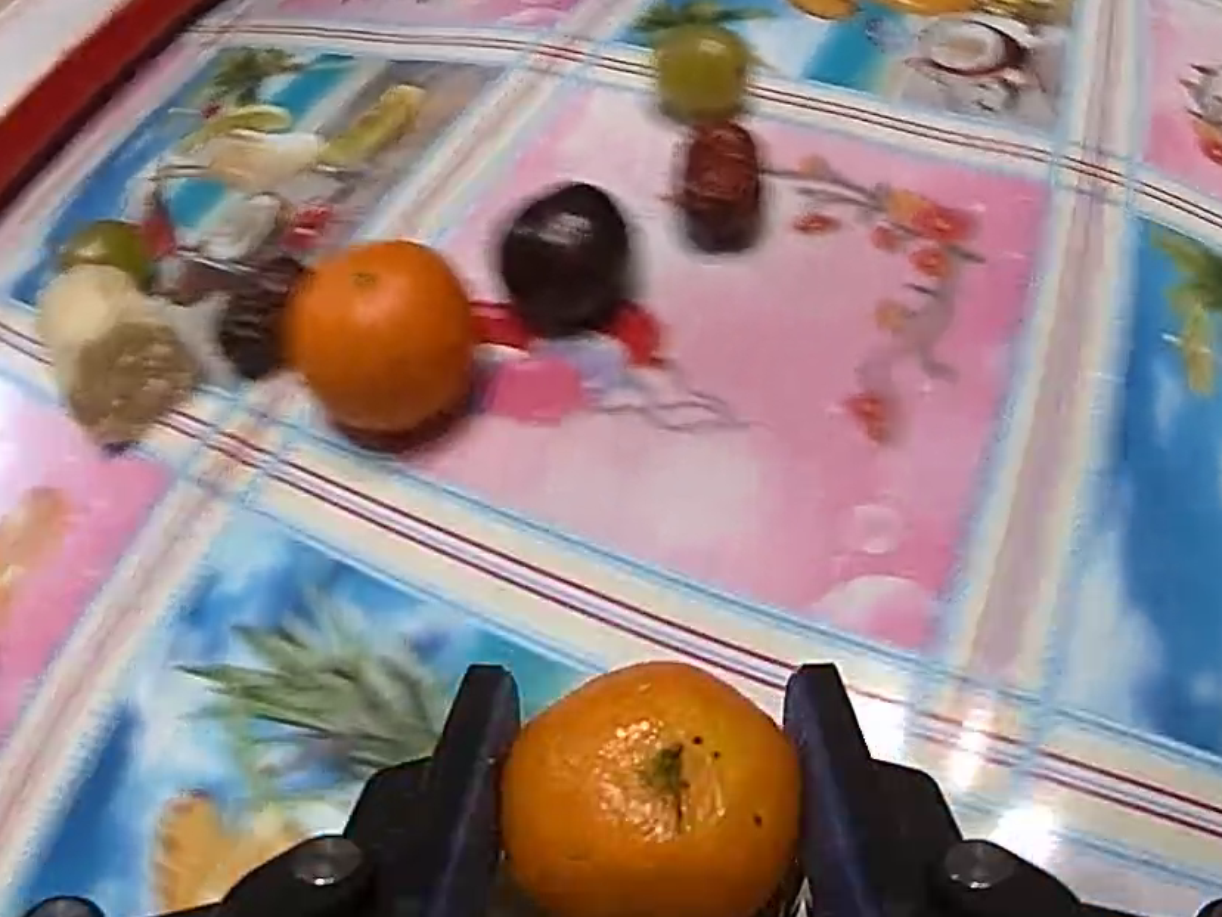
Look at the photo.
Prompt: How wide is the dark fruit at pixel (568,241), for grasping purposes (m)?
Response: 0.026 m

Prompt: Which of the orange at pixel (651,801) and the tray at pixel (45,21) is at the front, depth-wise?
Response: the orange

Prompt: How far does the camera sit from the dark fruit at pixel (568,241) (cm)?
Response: 16.9 cm

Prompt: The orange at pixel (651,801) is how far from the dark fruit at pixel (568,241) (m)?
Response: 0.112 m

